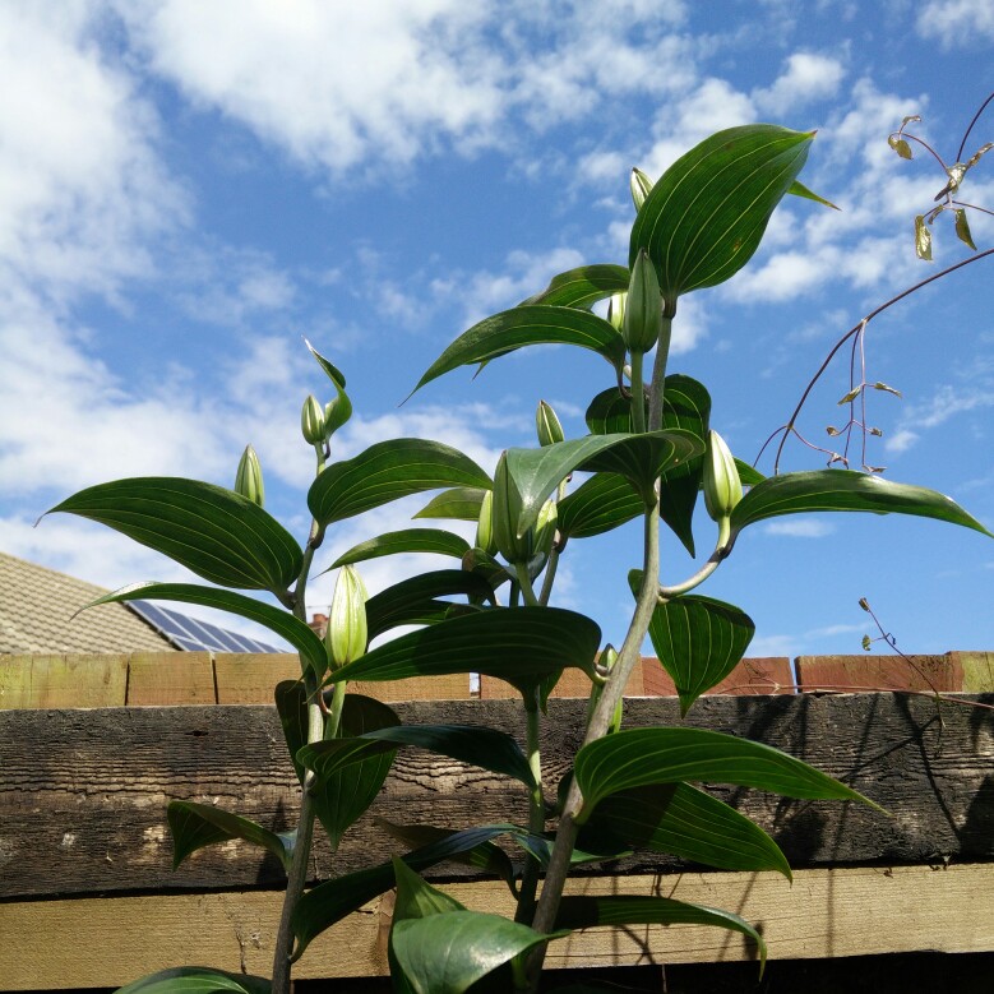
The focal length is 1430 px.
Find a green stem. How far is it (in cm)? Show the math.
Position in the image: (532, 808)
Edge pixels: (527, 920), (535, 688)
Apparent span = sqrt((535 - 527)^2 + (920 - 688)^2) = 232 px
True span ≈ 13.4 cm
Distance = focal length * true span / apparent span = 1430 * 13.4 / 232 = 82.6 cm
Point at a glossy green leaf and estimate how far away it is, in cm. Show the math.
Position in the image: (696, 763)
Edge pixels: (578, 758), (874, 804)
Apparent span = sqrt((874 - 578)^2 + (804 - 758)^2) = 300 px
True span ≈ 14.8 cm
Distance = focal length * true span / apparent span = 1430 * 14.8 / 300 = 70.5 cm
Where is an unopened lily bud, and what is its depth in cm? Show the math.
Position in the image: (508, 516)
Edge pixels: (500, 454), (514, 562)
Apparent span = sqrt((514 - 500)^2 + (562 - 454)^2) = 109 px
True span ≈ 6.0 cm
Distance = focal length * true span / apparent span = 1430 * 6.0 / 109 = 78.7 cm
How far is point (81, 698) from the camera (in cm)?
112.0
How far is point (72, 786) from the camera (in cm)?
105.4
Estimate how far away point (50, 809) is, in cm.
104.7
